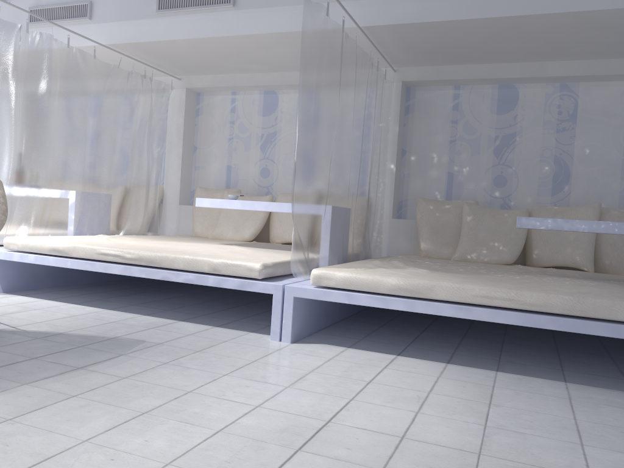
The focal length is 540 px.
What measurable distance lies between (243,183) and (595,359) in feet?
11.7

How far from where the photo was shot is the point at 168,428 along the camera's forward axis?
5.31 ft

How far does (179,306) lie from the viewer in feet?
12.0

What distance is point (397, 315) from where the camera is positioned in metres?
3.88

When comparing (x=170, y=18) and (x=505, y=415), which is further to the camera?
(x=170, y=18)

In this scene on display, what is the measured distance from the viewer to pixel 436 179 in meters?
4.72

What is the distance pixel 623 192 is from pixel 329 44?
2643 millimetres

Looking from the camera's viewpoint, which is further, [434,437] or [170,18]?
[170,18]

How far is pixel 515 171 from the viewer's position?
4.49m

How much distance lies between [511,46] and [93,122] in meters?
3.34

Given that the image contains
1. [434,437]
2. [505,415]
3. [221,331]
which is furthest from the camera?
[221,331]

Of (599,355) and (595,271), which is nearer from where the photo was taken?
(599,355)

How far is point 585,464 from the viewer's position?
1567 mm

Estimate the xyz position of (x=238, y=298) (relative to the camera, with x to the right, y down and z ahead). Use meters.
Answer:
(-0.57, 0.50, 4.16)

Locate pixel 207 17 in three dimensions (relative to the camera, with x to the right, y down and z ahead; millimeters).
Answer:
(-810, -1678, 4186)

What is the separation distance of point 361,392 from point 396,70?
130 inches

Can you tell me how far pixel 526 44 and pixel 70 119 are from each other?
3.47m

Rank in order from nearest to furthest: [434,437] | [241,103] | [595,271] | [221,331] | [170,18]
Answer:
[434,437], [221,331], [595,271], [170,18], [241,103]

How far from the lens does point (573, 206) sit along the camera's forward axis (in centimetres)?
410

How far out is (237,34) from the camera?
4.09m

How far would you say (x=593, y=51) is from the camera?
3.91 metres

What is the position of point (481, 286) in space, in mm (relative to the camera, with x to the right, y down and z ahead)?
(779, 240, 2489)

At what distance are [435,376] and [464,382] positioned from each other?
12 cm
